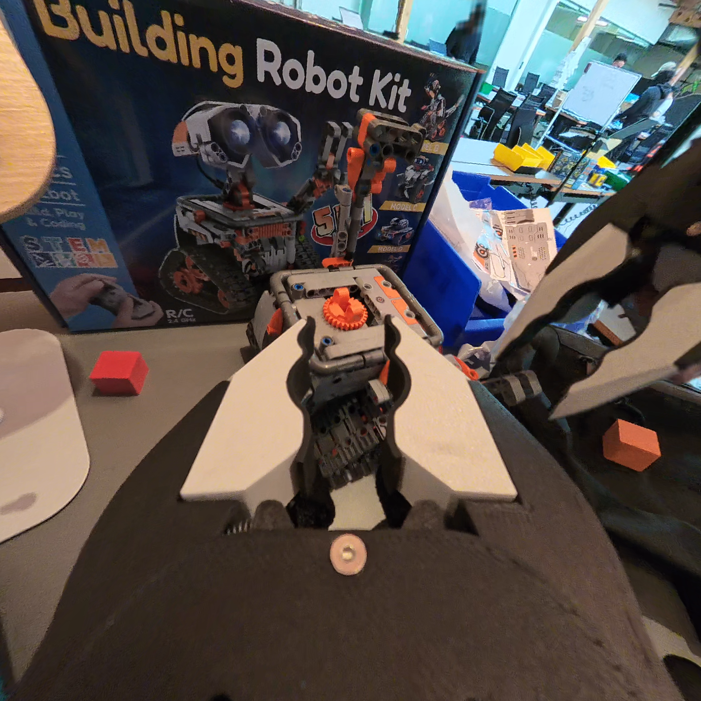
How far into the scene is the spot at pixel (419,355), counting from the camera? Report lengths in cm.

10.5 cm.

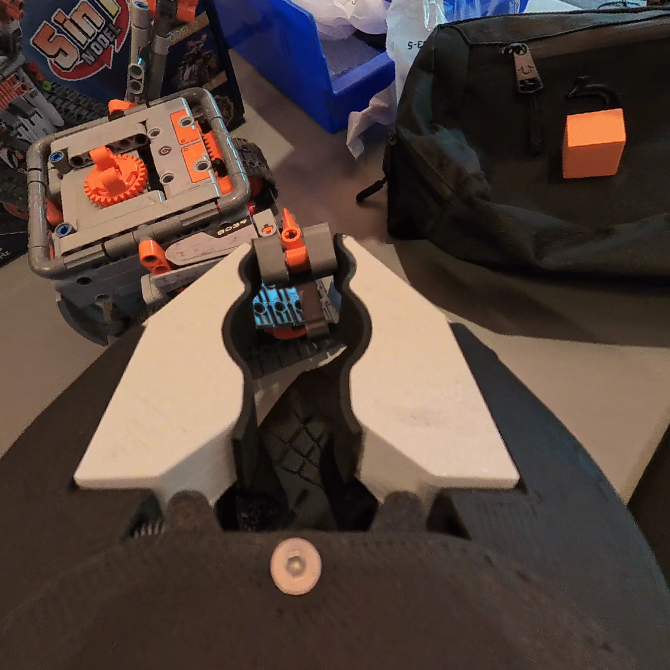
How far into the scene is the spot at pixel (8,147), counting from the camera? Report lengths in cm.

22.7 cm.

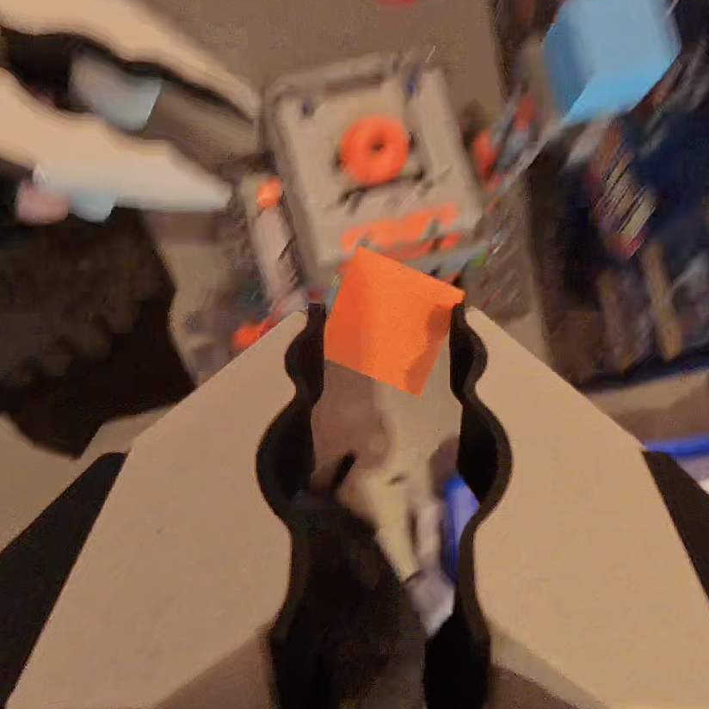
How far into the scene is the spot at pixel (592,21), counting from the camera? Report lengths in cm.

19.5 cm.

